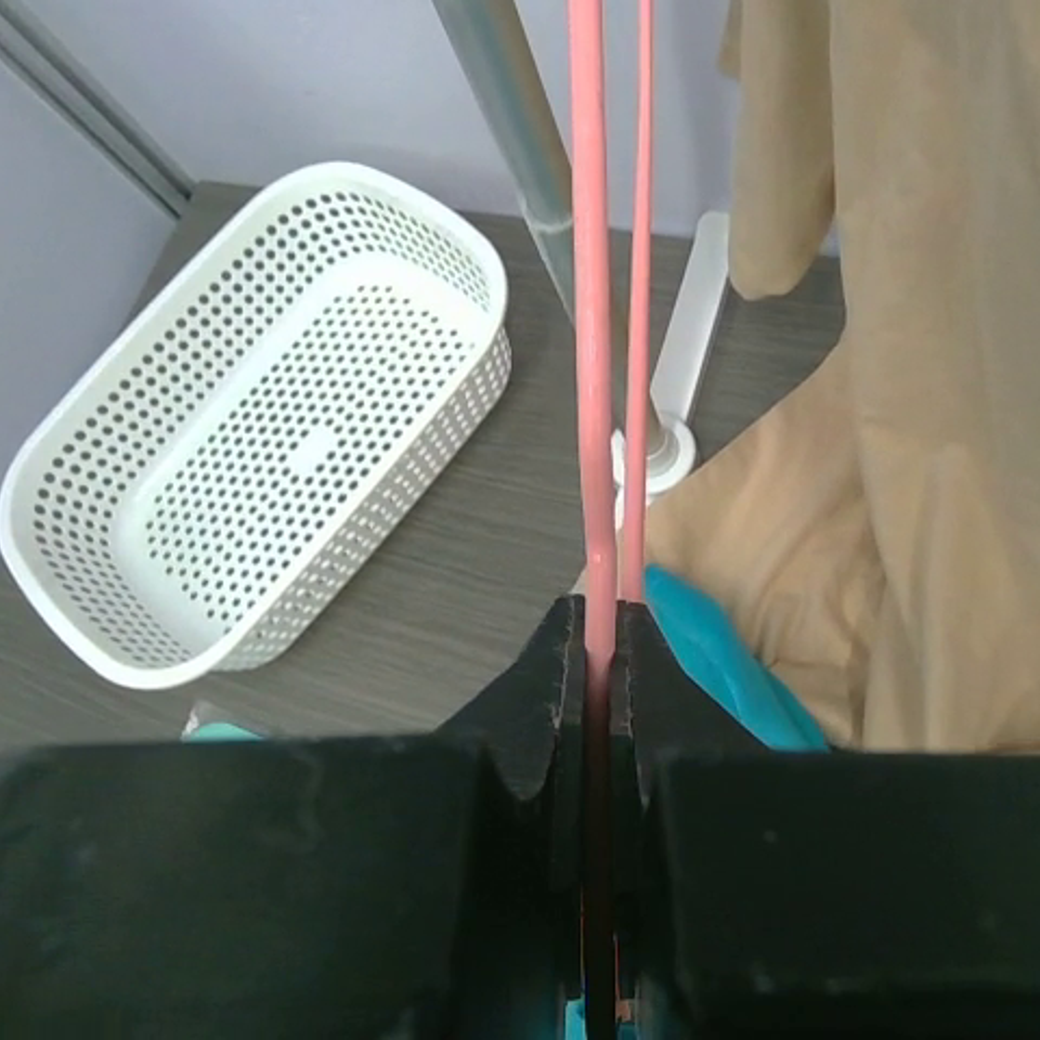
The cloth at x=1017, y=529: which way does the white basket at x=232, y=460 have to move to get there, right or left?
right
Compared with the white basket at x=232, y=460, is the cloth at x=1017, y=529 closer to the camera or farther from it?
closer
